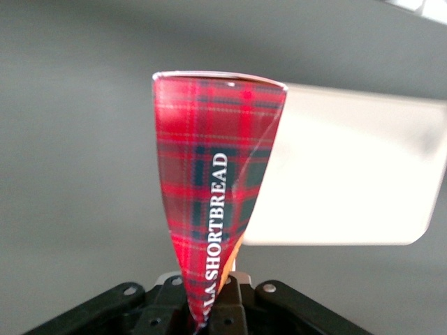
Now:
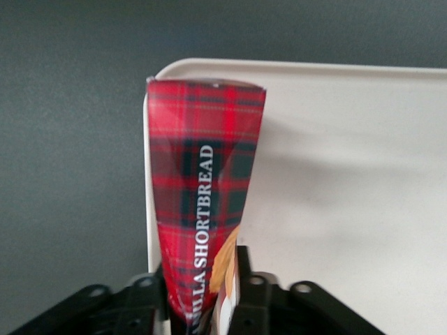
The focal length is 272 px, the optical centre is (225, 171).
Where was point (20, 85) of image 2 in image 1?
hidden
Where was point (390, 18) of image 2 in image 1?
[356, 70]
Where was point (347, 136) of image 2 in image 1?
[331, 123]
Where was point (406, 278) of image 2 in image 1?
[350, 194]
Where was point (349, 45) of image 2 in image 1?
[337, 81]
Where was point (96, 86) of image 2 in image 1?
hidden
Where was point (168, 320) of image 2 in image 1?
moved
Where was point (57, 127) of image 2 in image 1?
hidden
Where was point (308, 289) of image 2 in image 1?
on the gripper
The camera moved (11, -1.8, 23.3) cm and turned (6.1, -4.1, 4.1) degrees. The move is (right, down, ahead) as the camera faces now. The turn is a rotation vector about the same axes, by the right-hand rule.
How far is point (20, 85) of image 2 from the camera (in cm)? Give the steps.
Same point in image 1: hidden, so can't triangulate
Depth ≈ 17.9 cm
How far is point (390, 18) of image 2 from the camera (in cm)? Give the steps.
Same point in image 1: (356, 70)
Lens distortion: small
With the camera's turn undone = (356, 70) rotated by (-6.1, 4.1, -4.1) degrees = (369, 89)
Parallax in y = 89 − 18 = 71 px
Pixels from centre = 89 − 171 = -82 px
Depth = (focal length × move down − pixels from centre × move ahead) ÷ parallax = (272 × (-1.8) − (-82) × 23.3) ÷ 71 = (-489.6 − (-1910.6)) ÷ 71 = 1421 ÷ 71 = 20.0 cm
